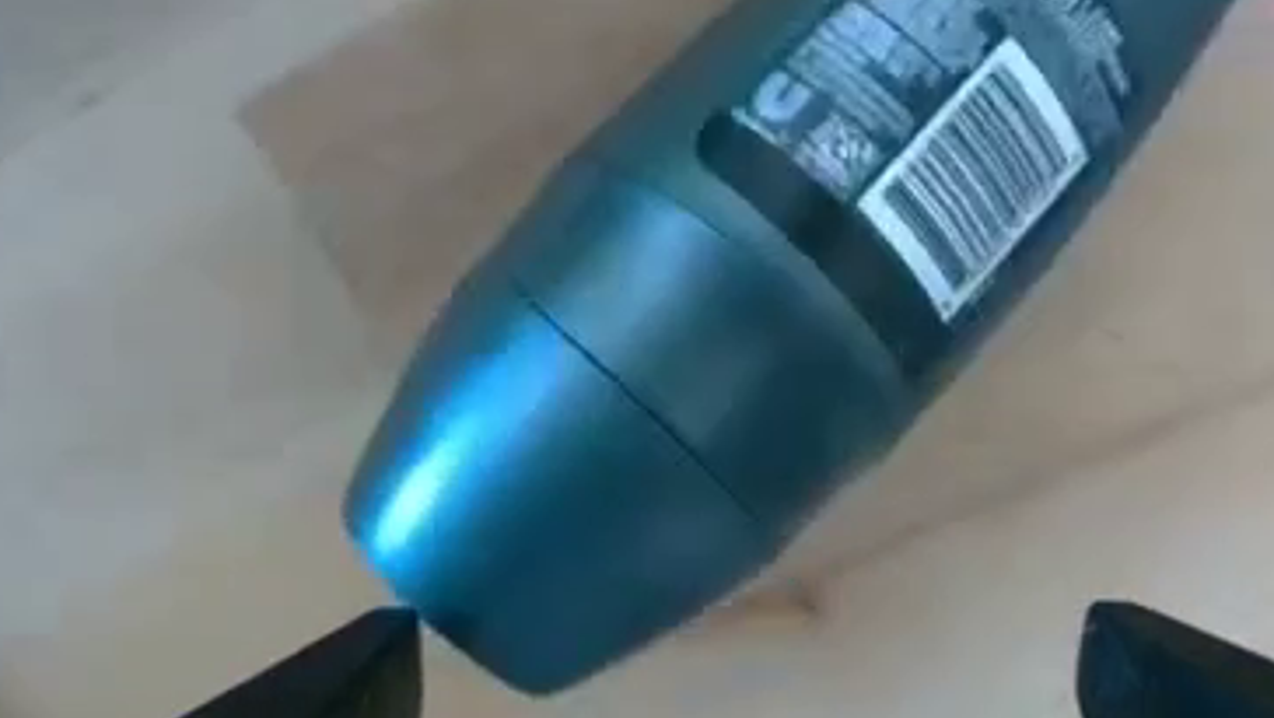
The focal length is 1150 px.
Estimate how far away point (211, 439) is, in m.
0.147
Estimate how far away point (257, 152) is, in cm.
13.2
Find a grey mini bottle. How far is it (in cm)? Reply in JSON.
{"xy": [782, 239], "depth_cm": 9.8}
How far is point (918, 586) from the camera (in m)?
0.163
